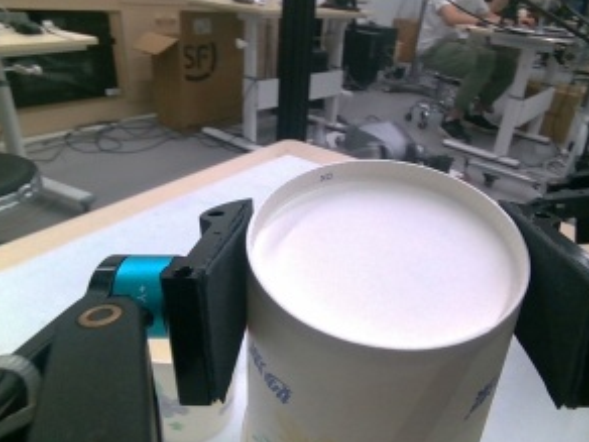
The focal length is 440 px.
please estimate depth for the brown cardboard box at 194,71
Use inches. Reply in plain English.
The brown cardboard box at 194,71 lies at roughly 98.7in from the camera.
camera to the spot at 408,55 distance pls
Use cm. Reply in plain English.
From where the picture was taken, the spot at 408,55 is about 496.9cm away.
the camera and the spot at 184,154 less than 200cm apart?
no
